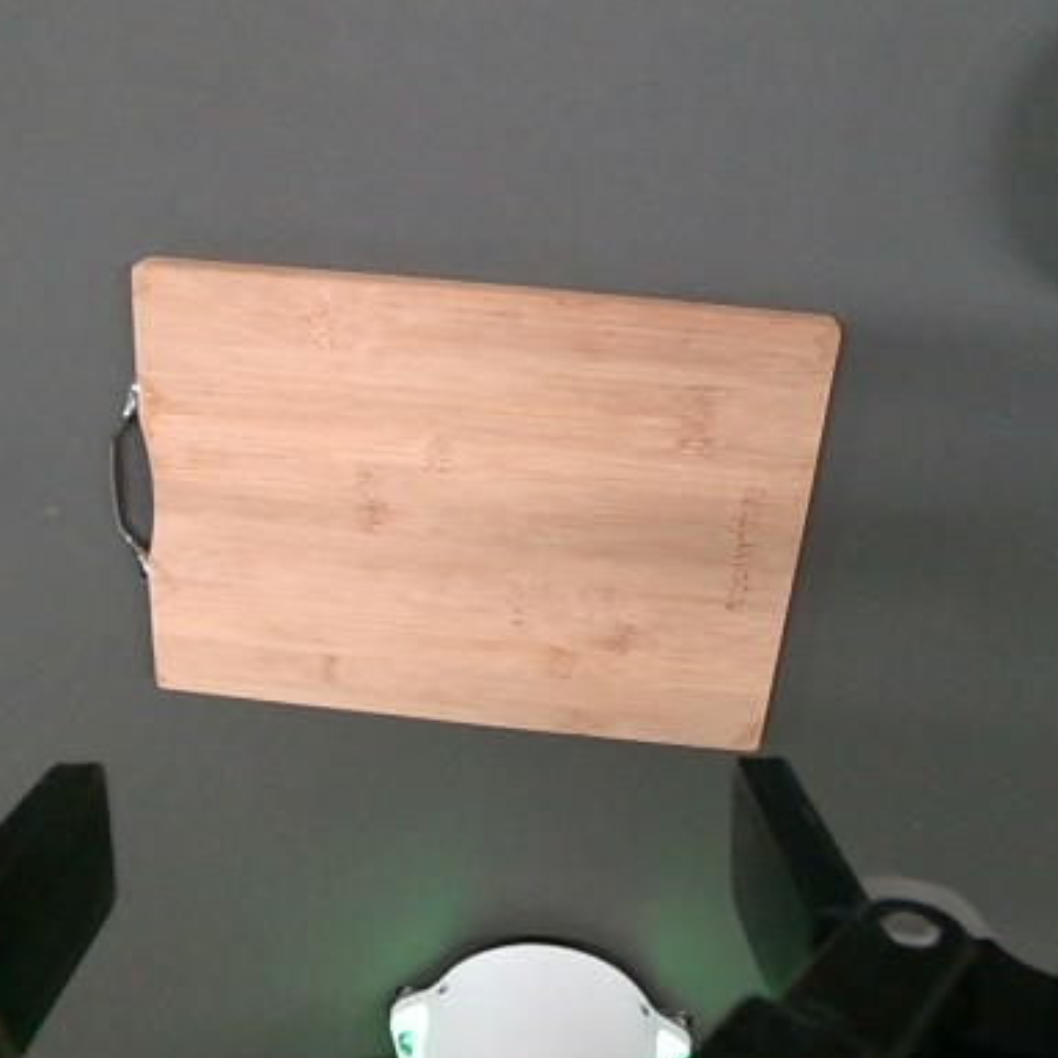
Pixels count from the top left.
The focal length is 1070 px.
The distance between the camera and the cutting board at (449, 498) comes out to 529 mm.
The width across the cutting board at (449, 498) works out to 324 mm.
